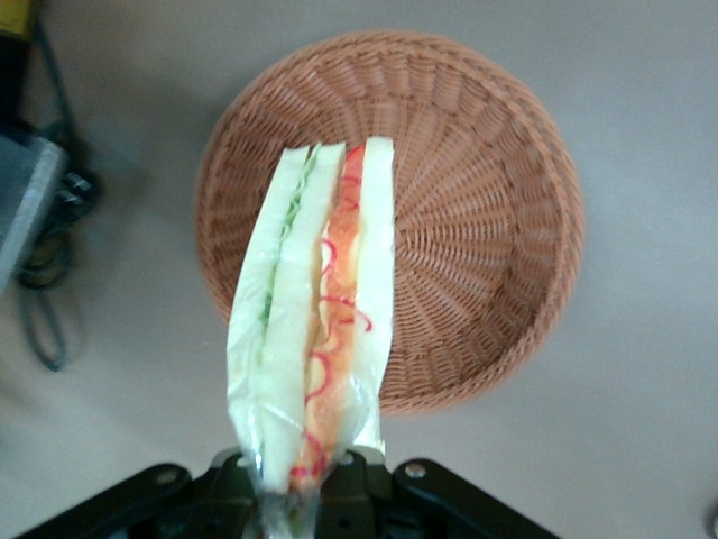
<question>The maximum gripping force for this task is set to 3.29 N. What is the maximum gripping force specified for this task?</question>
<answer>3.29 N</answer>
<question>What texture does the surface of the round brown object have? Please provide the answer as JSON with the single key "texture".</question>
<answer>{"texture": "woven"}</answer>
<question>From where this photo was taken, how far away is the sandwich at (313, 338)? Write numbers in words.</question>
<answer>One hundred thirty-nine millimetres</answer>
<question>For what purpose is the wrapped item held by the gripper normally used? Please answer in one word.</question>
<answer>Eating</answer>
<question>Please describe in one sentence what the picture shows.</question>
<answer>A black gripper holds a sandwich in clear plastic wrapping above a round brown wicker basket on a plain grey surface, with a dark cable at the left.</answer>
